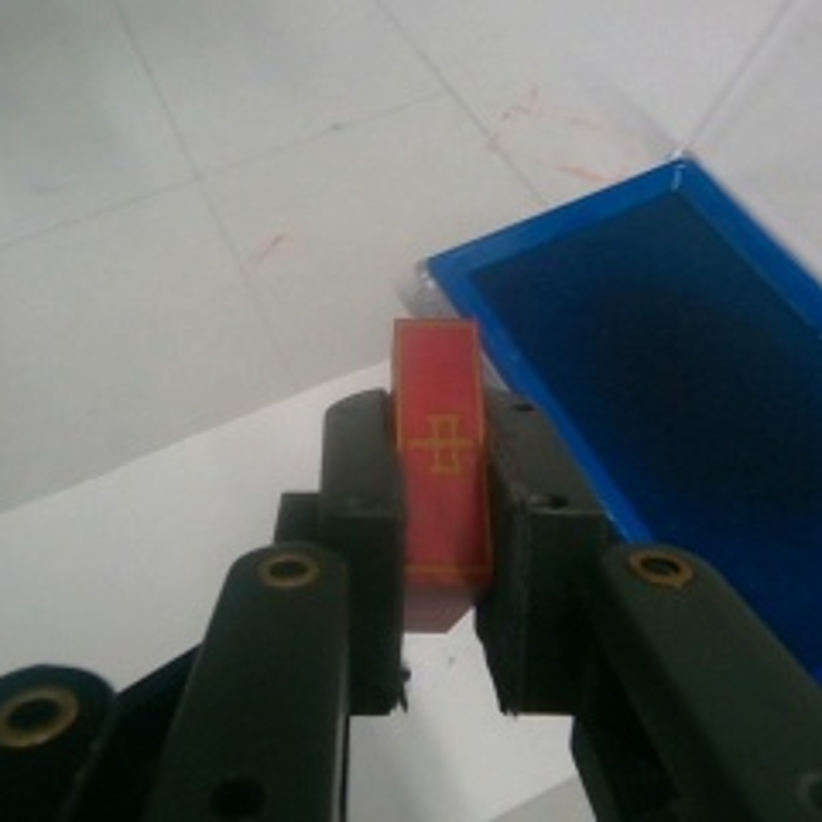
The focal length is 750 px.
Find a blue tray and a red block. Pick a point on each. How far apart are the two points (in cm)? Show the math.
Blue tray: pixel (772, 453), depth: about 16.3 cm
Red block: pixel (436, 344), depth: about 10.0 cm
Offset in the image plane: about 8.2 cm
Depth offset = 16.3 - 10.0 = 6.3 cm
Distance = sqrt(offset in the image plane^2 + depth offset^2) = sqrt(8.2^2 + 6.3^2) = 10.3 cm
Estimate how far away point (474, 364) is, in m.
0.097
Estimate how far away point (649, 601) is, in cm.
6.6
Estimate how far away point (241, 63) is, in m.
0.271
